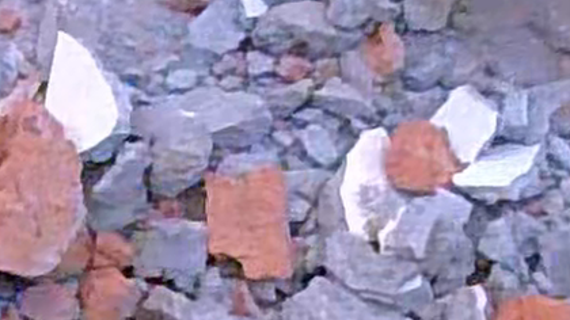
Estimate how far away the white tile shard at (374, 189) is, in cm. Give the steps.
Opposite edges: (360, 135), (384, 252)
True span ≈ 6.3 cm
Span in pixels = √((384 − 360)² + (252 − 135)²) = 119 px
Focal length ≈ 990 px
Depth = focal length × true span / span in pixels = 990 × 6.3 / 119 = 52.4 cm
